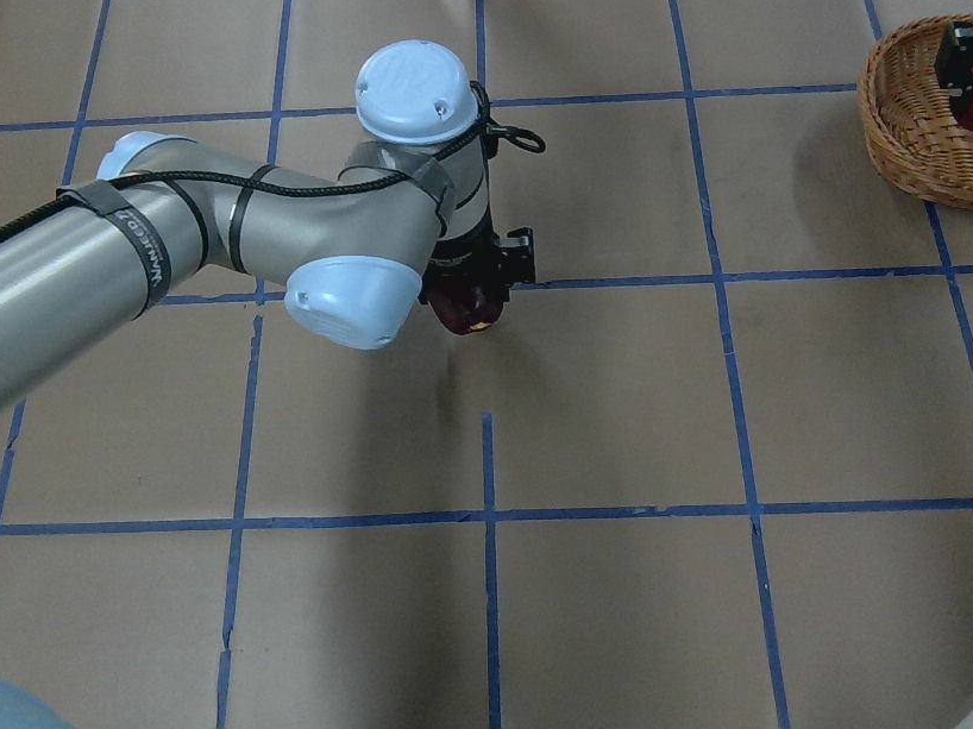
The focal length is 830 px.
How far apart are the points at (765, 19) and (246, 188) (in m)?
0.751
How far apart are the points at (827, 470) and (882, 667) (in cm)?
17.2
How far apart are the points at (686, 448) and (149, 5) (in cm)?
86.6
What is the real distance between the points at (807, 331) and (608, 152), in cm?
29.0
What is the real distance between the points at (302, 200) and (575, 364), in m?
0.408
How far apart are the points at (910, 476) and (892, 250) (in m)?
0.239
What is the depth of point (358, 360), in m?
0.860
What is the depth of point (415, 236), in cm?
52.1
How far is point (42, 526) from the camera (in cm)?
80.4
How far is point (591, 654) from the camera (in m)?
0.729
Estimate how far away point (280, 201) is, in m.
0.517
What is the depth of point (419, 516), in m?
0.790
